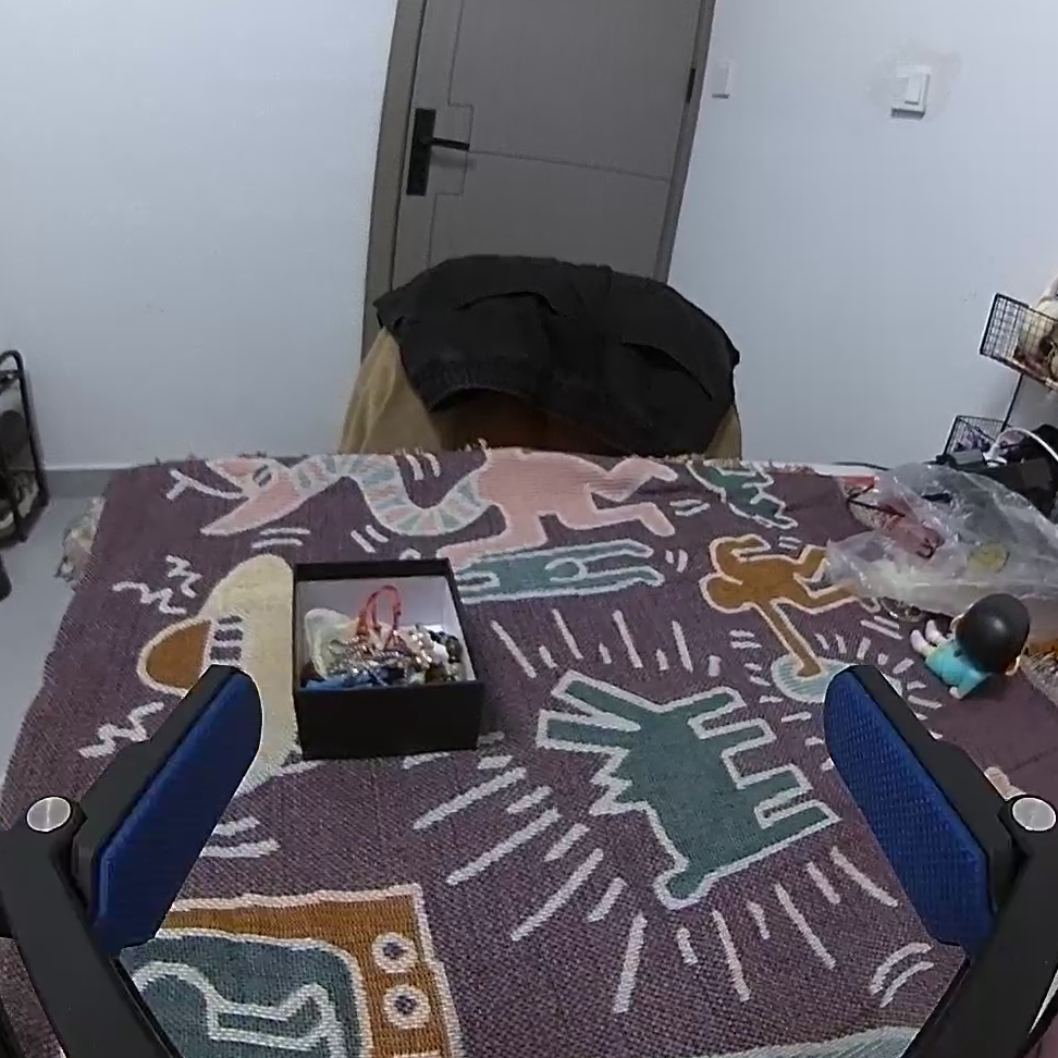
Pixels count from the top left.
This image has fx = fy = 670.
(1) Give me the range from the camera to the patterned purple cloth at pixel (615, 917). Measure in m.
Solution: 0.281 metres
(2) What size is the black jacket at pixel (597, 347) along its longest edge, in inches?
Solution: 19.3 inches
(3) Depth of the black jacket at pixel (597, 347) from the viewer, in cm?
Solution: 86.1 centimetres
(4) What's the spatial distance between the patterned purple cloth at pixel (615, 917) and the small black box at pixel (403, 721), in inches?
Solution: 6.1 inches
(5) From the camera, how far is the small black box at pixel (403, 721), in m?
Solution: 0.344 metres
